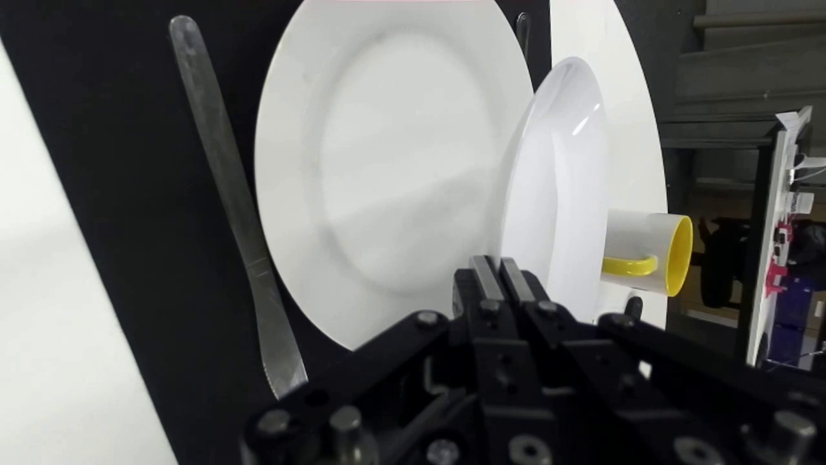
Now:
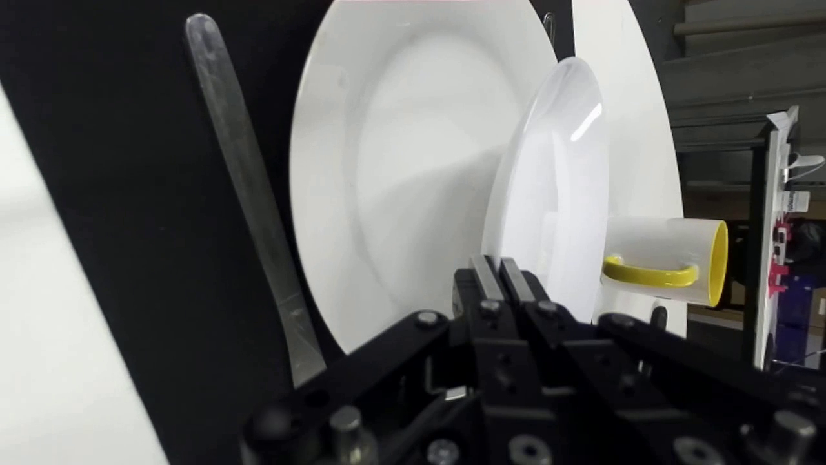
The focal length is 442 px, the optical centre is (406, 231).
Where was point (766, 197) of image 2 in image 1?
[770, 197]
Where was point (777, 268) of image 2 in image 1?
[776, 268]
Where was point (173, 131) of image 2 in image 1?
[157, 116]
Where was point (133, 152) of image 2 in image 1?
[121, 133]
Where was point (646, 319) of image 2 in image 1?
[622, 309]
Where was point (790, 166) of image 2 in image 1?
[796, 167]
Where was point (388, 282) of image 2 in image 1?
[351, 257]
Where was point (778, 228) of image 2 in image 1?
[779, 229]
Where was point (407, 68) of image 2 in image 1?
[375, 65]
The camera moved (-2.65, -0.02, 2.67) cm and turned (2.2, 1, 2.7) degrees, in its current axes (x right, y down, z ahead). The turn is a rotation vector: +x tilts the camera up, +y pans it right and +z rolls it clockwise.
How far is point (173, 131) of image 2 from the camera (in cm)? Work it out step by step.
In image 1: (157, 116)
Lens distortion: small
Without the rotation = (157, 116) rotated by (-2.2, -1, -2.7) degrees = (144, 145)
Parallax in x = 144 - 173 = -29 px
Pixels from centre = 144 - 406 = -262 px
Depth = (focal length · move right - pixels from centre · move ahead) / parallax = (442 · (-2.65) - (-262) · 2.67) / (-29) = (-1171.3 - (-699.54)) / (-29) = -471.76 / (-29) = 16.3 cm
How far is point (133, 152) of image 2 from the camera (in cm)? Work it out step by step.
In image 1: (121, 133)
Lens distortion: small
Without the rotation = (121, 133) rotated by (-2.2, -1, -2.7) degrees = (108, 163)
Parallax in x = 108 - 133 = -25 px
Pixels from centre = 108 - 406 = -298 px
Depth = (focal length · move right - pixels from centre · move ahead) / parallax = (442 · (-2.65) - (-298) · 2.67) / (-25) = (-1171.3 - (-795.66)) / (-25) = -375.64 / (-25) = 15.0 cm
